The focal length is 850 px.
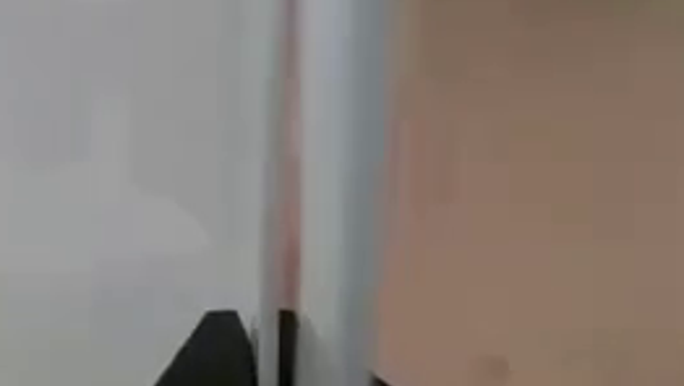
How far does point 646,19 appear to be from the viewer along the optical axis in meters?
0.184

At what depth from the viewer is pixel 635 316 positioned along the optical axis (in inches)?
8.44

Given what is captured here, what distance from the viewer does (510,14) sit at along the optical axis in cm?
18.9

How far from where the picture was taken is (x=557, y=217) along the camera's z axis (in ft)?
0.681

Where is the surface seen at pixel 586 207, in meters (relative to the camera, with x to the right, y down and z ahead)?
(0.053, 0.003, 0.205)

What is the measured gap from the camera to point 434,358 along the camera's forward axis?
233 mm

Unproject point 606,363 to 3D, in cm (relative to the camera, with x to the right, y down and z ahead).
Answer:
(6.3, 4.2, 22.2)

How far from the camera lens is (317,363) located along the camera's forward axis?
0.090 m

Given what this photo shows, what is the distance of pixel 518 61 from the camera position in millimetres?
193

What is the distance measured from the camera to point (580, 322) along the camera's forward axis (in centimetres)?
21.9

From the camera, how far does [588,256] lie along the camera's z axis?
210 millimetres

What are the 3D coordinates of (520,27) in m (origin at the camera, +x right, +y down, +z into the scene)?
(0.036, -0.035, 0.190)

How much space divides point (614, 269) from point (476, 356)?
4.2 centimetres
